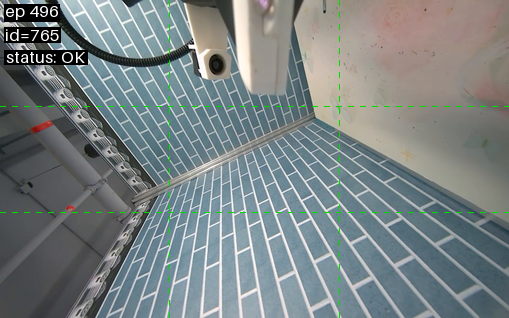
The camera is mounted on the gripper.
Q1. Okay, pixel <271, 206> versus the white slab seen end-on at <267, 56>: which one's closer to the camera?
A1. The white slab seen end-on at <267, 56>.

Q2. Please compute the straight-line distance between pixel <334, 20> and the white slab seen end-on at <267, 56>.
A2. About 52.9 cm.

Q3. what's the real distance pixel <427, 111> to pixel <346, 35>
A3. About 25.1 cm.

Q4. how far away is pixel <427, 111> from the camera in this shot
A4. About 32.9 cm.

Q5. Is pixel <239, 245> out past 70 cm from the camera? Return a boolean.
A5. False

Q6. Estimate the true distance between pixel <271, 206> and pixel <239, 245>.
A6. About 13.1 cm.

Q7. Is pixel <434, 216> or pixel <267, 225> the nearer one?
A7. Pixel <434, 216>.

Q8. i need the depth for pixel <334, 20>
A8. About 46.6 cm.

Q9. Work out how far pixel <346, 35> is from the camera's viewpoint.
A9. About 44.8 cm.

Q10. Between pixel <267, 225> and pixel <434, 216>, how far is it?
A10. About 35.4 cm.

